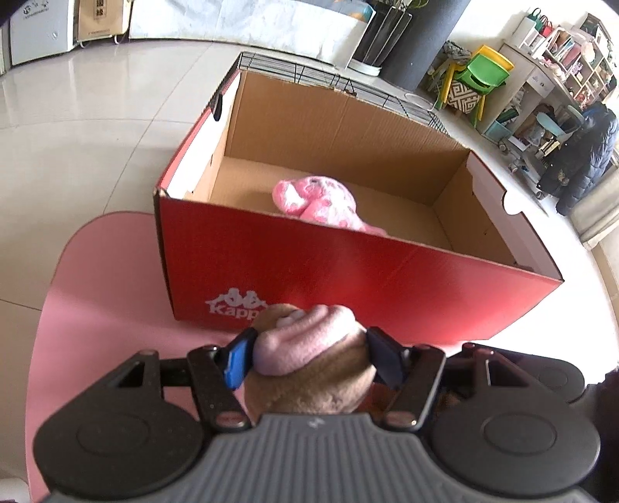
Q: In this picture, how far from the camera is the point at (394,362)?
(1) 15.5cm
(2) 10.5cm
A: (2) 10.5cm
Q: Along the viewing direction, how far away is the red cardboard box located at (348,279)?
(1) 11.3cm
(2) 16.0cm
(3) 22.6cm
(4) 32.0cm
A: (2) 16.0cm
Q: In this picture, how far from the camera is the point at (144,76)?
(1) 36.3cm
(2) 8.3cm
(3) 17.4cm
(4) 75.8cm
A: (4) 75.8cm
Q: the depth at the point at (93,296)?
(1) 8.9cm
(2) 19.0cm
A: (2) 19.0cm
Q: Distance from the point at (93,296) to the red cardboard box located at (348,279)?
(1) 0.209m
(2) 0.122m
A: (1) 0.209m
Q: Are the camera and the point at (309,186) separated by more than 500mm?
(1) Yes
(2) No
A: (2) No
